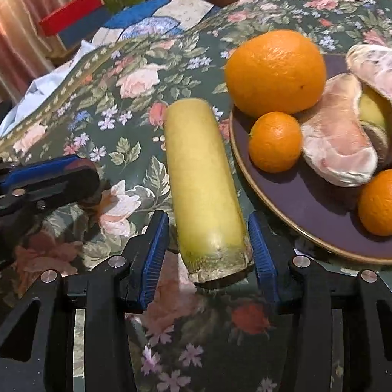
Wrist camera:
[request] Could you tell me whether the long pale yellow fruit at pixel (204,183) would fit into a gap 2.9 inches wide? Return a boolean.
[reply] true
